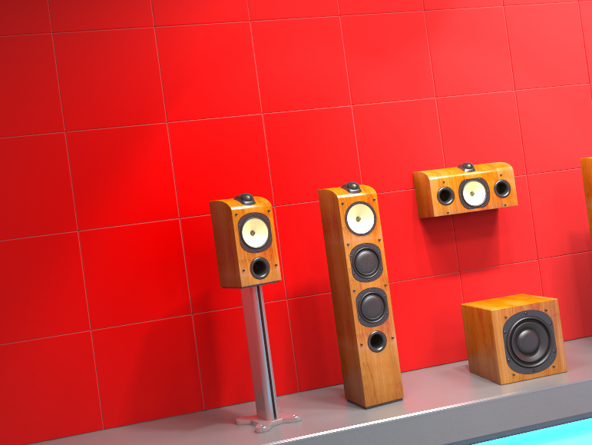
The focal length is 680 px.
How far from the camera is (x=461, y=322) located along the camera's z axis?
3.82 meters

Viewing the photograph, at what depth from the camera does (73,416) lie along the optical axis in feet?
11.3

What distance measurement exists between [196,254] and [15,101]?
3.80 ft

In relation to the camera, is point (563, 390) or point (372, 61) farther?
point (372, 61)

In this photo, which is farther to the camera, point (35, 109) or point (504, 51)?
point (504, 51)

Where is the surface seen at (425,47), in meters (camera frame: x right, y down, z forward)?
(0.74, -1.00, 3.83)

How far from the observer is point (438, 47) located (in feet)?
12.6

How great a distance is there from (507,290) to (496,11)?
1627 mm

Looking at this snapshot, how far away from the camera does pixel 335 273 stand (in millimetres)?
3264

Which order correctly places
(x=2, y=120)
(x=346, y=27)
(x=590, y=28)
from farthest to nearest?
(x=590, y=28), (x=346, y=27), (x=2, y=120)

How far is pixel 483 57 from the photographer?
390 centimetres

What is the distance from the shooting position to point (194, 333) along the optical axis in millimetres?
3553

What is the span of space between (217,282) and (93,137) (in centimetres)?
97

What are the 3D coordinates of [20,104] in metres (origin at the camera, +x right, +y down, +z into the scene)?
(-1.36, -0.58, 3.43)

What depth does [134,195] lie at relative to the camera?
11.5ft

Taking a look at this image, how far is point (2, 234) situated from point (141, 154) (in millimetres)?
769

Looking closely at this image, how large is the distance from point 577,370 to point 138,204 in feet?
7.66

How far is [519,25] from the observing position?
3944 millimetres

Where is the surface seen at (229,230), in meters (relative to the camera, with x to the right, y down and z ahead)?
(-0.30, 0.04, 3.07)

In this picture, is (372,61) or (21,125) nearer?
(21,125)

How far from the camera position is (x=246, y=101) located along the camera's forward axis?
364 centimetres

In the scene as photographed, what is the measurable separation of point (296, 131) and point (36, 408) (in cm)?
191

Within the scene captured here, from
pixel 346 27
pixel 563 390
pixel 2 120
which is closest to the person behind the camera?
pixel 563 390
